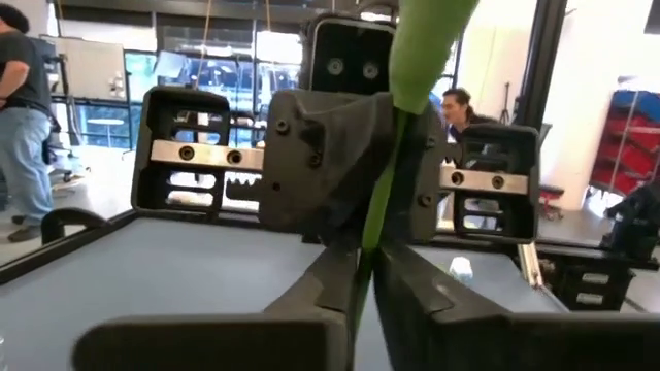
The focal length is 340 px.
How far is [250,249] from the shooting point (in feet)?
1.936

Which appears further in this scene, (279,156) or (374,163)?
(279,156)

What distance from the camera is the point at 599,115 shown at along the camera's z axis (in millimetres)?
3815

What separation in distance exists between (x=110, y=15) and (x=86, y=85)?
0.966 m

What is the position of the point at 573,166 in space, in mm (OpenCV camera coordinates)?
(2872, -268, 3952)

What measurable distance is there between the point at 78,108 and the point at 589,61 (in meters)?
6.348

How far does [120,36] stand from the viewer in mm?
4400

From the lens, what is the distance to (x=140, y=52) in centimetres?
444.4

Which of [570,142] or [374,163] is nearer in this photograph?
[374,163]

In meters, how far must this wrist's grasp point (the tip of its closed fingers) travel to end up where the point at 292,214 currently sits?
0.035

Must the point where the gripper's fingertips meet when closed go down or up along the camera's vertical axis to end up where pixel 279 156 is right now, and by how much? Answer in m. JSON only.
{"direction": "up", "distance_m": 0.032}

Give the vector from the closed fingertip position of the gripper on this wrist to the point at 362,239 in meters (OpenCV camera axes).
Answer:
(-0.002, -0.004, -0.013)

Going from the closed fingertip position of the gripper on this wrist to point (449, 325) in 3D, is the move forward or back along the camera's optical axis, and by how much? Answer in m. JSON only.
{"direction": "back", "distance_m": 0.059}

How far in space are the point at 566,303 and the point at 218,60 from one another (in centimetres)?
473.0

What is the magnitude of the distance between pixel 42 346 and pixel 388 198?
41.6 cm

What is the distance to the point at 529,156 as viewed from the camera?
0.518ft

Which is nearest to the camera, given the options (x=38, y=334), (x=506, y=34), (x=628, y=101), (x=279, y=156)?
(x=279, y=156)

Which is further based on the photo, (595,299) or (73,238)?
(595,299)

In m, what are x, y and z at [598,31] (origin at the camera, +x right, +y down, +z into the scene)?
(2.960, -1.758, 3.689)

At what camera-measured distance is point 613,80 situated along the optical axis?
3.739 meters

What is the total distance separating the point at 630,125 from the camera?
366.9 centimetres

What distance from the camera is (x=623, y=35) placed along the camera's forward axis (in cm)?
364.9

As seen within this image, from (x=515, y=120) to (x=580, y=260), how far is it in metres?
0.300

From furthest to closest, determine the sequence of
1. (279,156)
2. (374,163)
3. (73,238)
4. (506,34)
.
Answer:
(506,34) > (73,238) > (279,156) > (374,163)

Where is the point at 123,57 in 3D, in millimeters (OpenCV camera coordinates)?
(-2803, -1757, 4410)

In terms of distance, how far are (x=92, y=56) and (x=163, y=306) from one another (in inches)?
205.29

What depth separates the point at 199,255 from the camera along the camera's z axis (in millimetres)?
552
